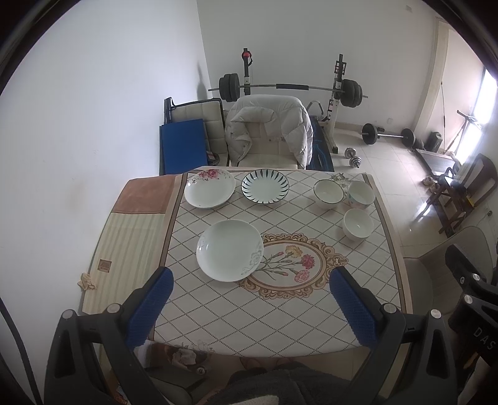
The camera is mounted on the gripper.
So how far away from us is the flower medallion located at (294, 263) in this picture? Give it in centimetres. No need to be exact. 55 centimetres
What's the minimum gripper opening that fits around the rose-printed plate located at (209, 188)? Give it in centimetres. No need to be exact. 21 centimetres
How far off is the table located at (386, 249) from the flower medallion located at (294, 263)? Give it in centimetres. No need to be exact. 35 centimetres
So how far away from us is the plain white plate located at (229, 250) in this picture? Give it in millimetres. 592 millimetres
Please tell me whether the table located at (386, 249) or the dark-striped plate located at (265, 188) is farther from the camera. The dark-striped plate
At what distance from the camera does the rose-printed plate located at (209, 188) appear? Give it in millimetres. 755 millimetres
